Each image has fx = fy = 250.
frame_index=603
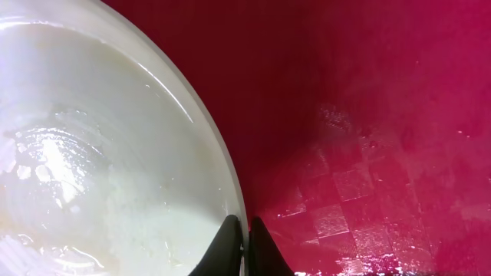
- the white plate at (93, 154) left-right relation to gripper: left
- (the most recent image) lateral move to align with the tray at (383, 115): right 5 cm
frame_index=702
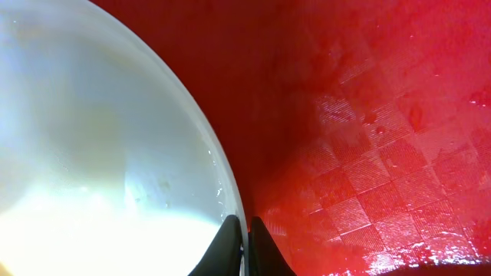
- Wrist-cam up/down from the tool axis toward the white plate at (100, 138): up
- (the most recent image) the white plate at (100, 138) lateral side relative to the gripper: left
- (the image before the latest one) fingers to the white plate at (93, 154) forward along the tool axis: 2 cm
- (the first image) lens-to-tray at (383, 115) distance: 8 cm
